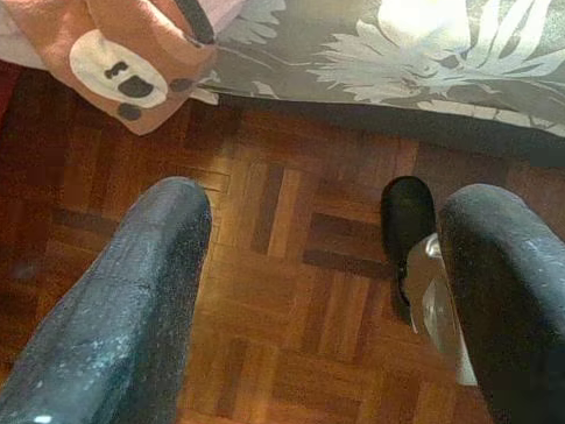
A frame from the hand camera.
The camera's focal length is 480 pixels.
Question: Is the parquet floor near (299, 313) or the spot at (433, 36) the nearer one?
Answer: The spot at (433, 36), I think.

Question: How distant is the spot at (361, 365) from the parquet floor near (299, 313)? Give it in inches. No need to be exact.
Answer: Close to 5 in.

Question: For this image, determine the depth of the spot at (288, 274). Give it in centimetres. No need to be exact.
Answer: Maybe 69 cm.

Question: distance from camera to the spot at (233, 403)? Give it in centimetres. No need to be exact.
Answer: 72 cm, roughly.

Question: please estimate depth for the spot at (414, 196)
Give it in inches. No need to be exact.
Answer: I'd say 25 in.

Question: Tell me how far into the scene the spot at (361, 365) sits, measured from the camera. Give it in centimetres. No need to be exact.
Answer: Depth: 70 cm.

